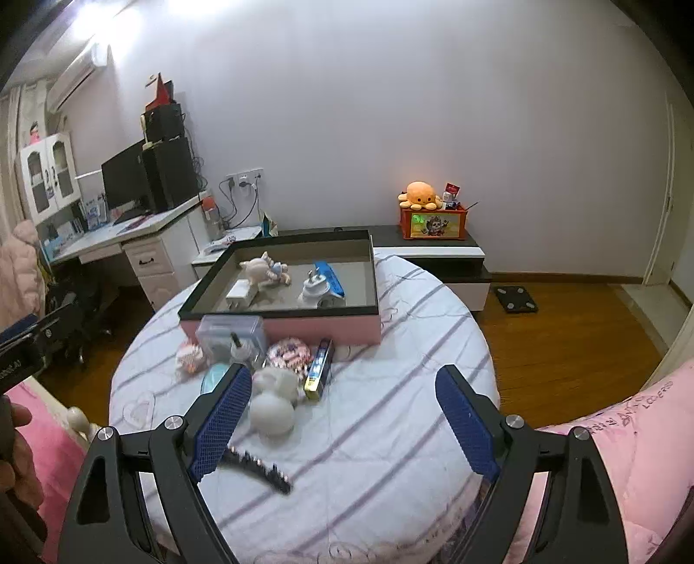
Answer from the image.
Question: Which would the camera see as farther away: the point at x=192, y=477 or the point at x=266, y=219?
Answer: The point at x=266, y=219

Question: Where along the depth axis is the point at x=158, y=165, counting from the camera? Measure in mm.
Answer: Roughly 964 mm

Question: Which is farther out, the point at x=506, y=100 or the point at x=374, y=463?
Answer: The point at x=506, y=100

